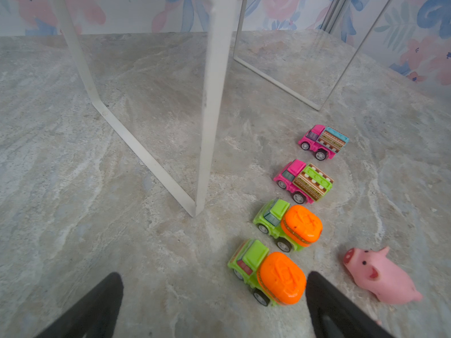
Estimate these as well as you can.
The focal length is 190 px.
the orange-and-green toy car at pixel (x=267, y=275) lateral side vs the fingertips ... Right.
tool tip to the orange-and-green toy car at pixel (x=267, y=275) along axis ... 0.9 in.
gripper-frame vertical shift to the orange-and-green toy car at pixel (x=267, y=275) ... 1.1 in down.
